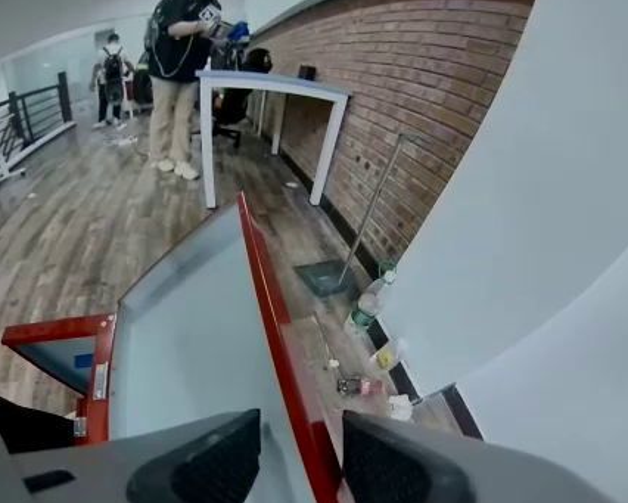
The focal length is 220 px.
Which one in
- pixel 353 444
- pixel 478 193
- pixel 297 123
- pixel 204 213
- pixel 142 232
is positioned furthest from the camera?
pixel 297 123

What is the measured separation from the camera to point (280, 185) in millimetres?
1772

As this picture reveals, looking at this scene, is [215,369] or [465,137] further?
[465,137]

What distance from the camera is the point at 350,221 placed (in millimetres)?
1322

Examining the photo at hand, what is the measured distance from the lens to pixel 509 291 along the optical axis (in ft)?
1.374

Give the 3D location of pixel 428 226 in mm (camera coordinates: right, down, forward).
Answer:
(332, -83, 631)

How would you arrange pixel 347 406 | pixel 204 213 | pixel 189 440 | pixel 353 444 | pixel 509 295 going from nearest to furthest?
pixel 189 440
pixel 353 444
pixel 509 295
pixel 347 406
pixel 204 213

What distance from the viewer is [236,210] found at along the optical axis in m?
0.175

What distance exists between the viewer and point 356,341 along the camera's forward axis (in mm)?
824

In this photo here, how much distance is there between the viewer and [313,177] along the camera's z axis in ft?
5.595

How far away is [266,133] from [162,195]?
1.742 m

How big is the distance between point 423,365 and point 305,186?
1540 mm

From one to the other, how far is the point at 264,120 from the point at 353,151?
79.58 inches

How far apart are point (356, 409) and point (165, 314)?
0.698 metres

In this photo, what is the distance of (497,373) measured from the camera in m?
0.537

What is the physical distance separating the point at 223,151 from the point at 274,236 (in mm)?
1529

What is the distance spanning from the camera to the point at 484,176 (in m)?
0.474

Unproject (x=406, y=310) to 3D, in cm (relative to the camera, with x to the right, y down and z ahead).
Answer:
(31.2, 18.8, 70.2)

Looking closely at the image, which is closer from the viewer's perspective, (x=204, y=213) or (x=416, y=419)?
(x=416, y=419)

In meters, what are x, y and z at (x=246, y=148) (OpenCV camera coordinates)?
(-0.707, -1.145, 2.363)

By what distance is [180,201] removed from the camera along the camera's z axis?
1.329 meters

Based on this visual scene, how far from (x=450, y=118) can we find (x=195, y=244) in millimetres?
934
